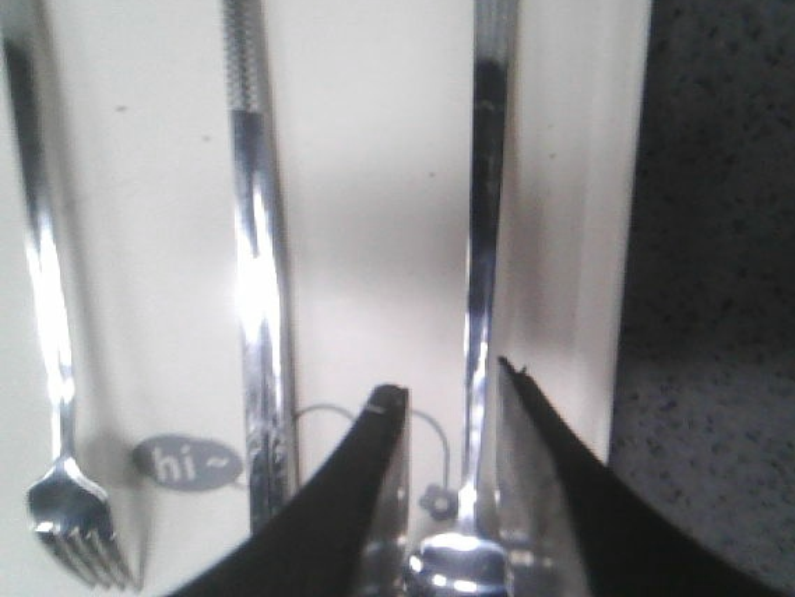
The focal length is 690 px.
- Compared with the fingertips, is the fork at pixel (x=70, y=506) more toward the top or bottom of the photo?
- The fork at pixel (x=70, y=506) is nearer the bottom of the photo than the fingertips.
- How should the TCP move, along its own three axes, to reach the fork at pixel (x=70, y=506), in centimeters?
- Travel 10.1 centimeters left, 5.8 centimeters down and 4.8 centimeters forward.
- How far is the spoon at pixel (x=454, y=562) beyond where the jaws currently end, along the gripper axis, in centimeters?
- That'd be 4.6 centimeters.
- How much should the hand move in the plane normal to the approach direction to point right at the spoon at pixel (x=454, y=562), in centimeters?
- Just 0.0 centimeters left and 7.4 centimeters down.
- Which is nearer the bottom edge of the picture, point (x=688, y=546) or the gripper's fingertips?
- Point (x=688, y=546) is nearer the bottom of the picture than the gripper's fingertips.
